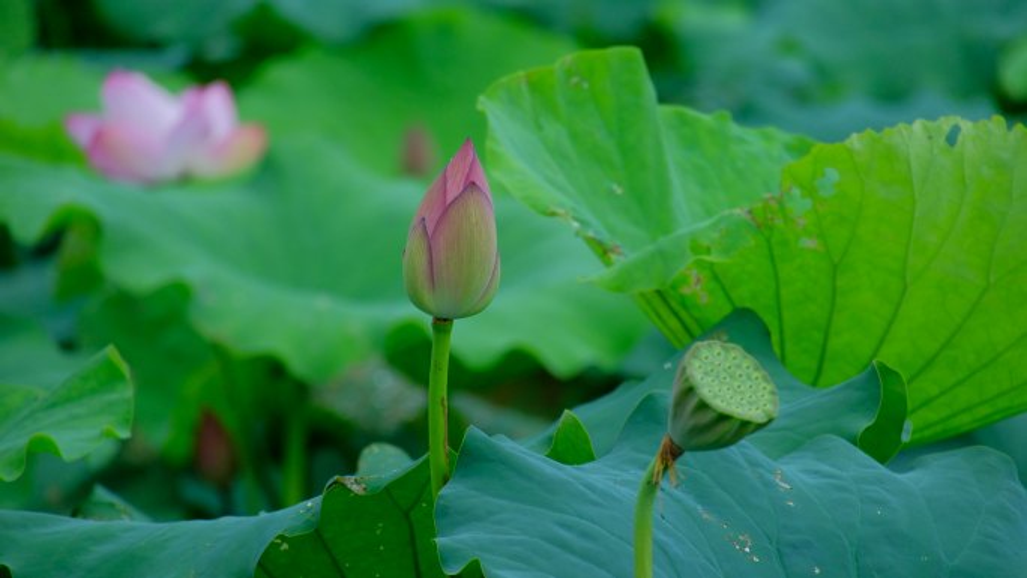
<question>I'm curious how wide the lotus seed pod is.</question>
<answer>Maybe 0.07m.</answer>
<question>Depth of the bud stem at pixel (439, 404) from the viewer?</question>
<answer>It's 1.72m away.</answer>
